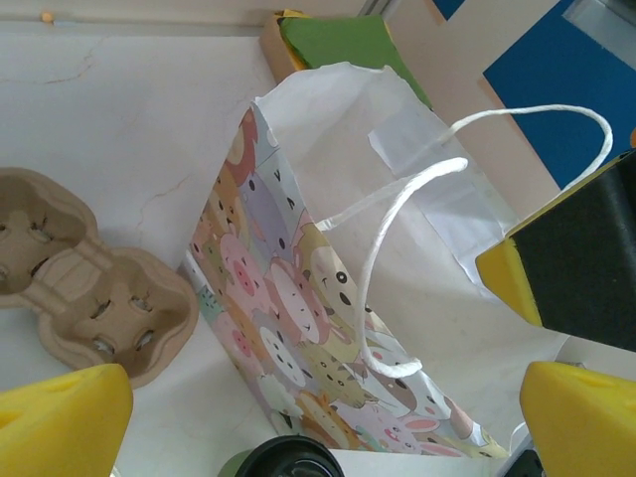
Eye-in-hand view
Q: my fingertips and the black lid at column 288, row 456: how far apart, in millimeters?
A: About 209 mm.
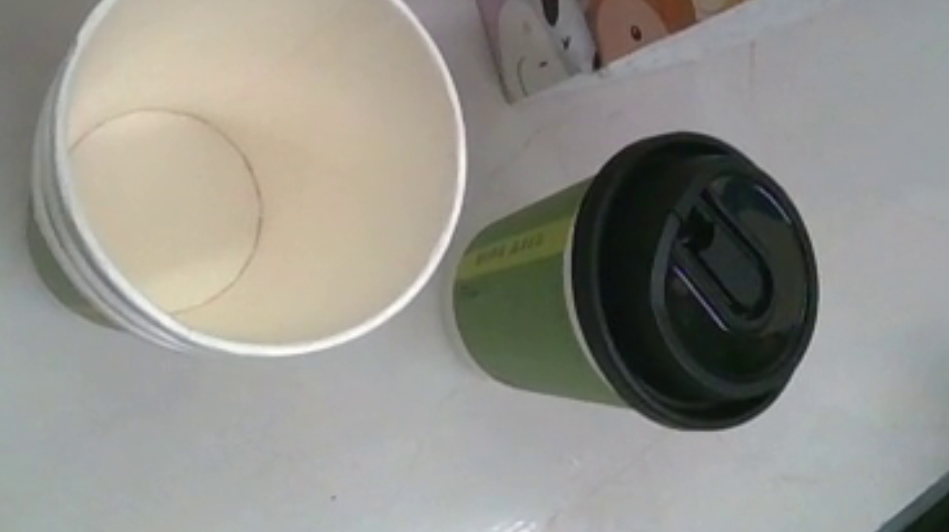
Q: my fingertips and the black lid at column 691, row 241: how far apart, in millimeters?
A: About 206 mm.
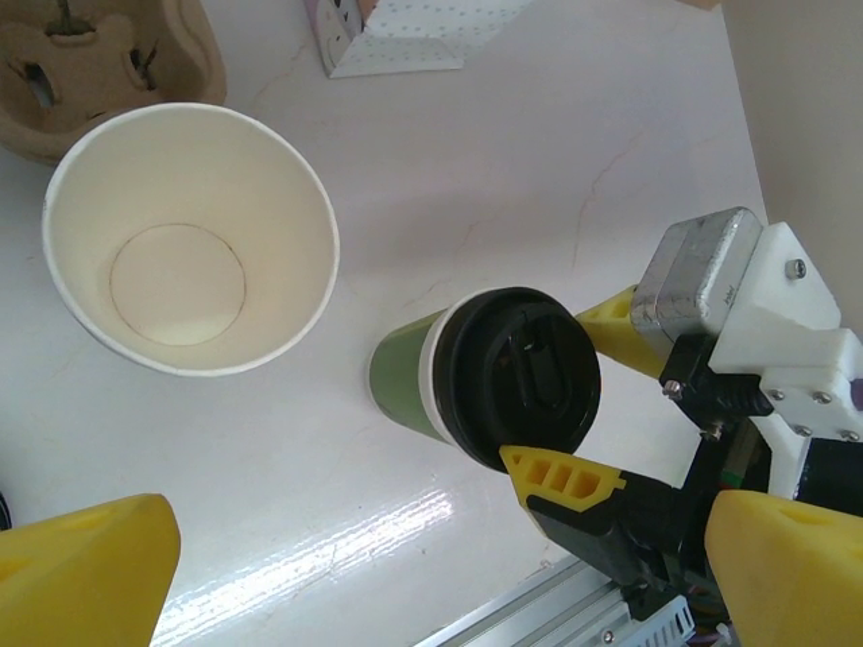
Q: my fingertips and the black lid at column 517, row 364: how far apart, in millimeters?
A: About 146 mm.
